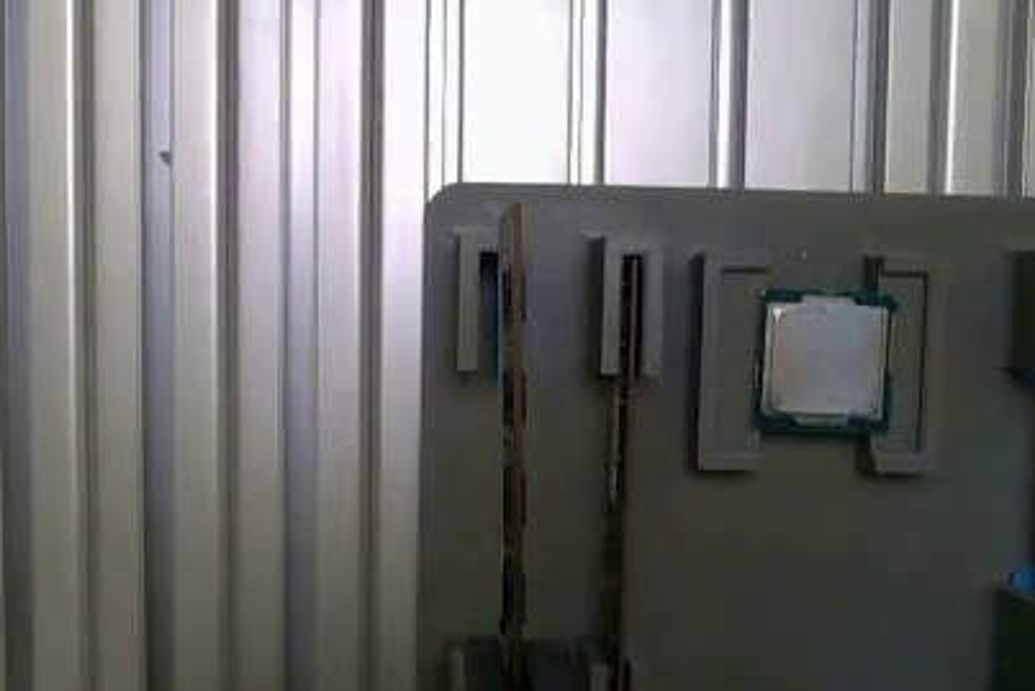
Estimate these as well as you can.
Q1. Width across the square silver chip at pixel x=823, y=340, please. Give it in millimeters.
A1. About 33 millimeters.

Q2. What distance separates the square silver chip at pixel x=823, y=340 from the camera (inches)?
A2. About 10.4 inches.

